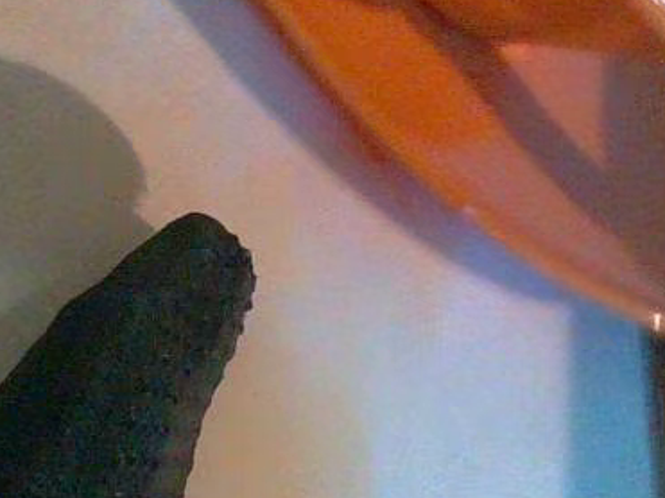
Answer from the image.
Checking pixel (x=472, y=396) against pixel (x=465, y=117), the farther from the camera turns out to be pixel (x=465, y=117).
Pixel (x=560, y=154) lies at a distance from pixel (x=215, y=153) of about 10.7 centimeters.
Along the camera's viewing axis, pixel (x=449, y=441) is 12.7 centimeters out.
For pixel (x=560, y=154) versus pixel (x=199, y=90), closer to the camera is pixel (x=199, y=90).
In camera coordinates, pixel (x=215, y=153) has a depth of 11.7 centimeters.
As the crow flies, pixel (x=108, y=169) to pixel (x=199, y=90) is 2.3 centimeters.
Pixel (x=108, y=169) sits 10.5 centimeters from the camera.
